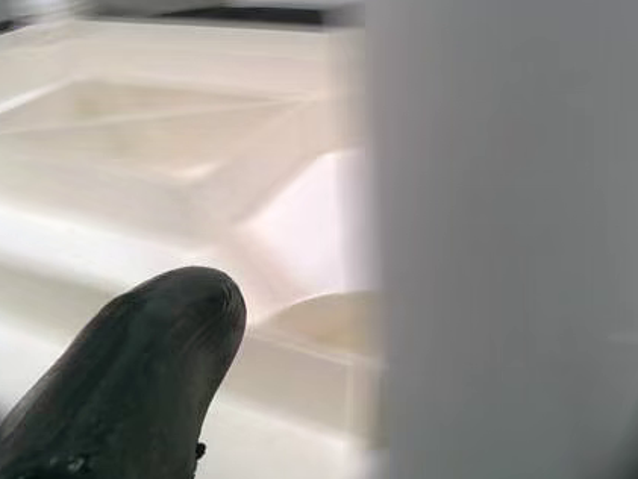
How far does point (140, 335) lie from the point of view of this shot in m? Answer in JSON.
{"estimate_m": 0.072}
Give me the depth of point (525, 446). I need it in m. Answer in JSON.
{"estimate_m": 0.062}
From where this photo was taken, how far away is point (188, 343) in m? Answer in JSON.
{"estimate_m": 0.077}
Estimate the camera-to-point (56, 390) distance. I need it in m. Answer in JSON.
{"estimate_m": 0.065}
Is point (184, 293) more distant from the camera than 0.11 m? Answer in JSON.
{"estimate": false}
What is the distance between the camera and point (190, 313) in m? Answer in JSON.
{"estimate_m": 0.080}
